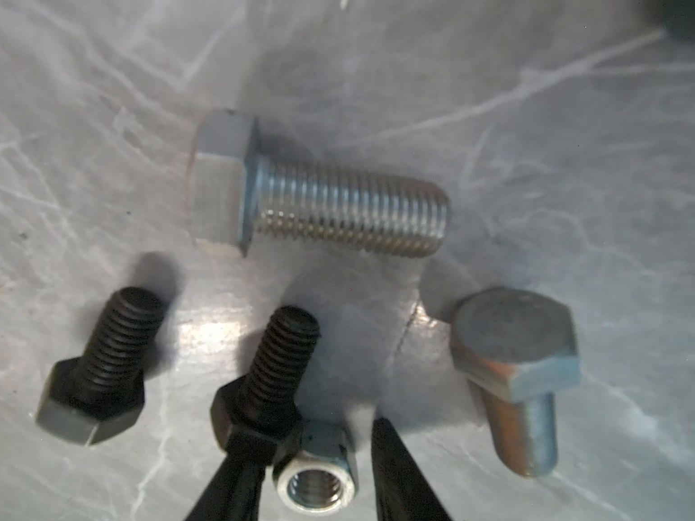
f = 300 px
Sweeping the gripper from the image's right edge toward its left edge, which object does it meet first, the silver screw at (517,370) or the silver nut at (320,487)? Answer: the silver screw
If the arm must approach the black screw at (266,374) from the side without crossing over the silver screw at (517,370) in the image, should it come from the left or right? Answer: left
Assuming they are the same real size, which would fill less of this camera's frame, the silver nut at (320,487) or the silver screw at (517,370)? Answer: the silver nut
